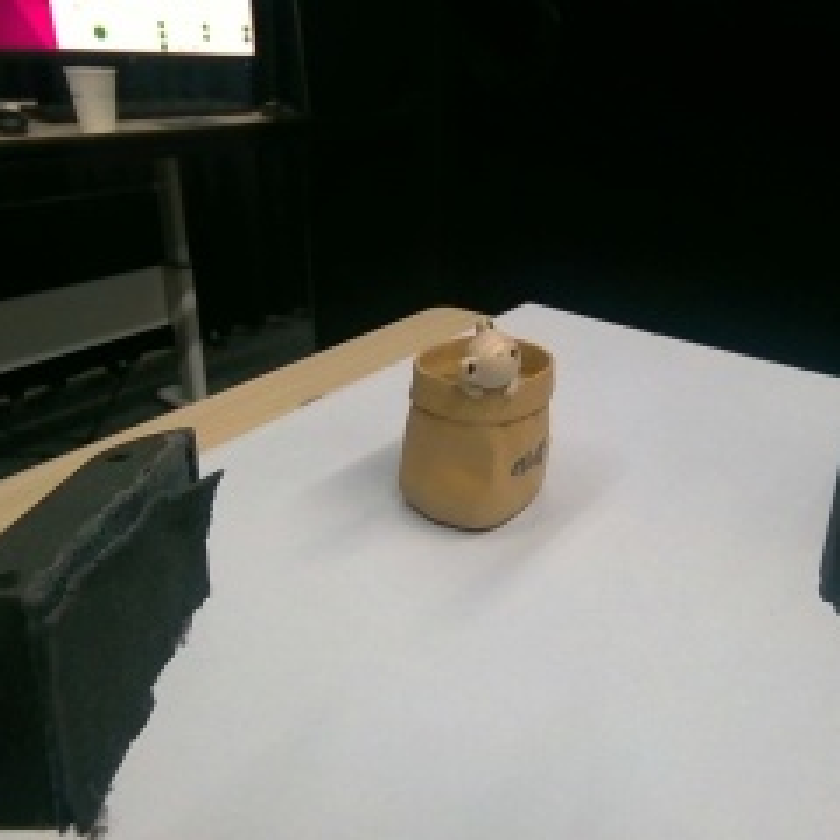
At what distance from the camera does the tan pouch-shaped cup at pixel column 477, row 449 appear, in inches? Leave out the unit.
14

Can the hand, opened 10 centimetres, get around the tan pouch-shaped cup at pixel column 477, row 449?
Yep.

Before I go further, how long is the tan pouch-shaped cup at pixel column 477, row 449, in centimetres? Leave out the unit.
10

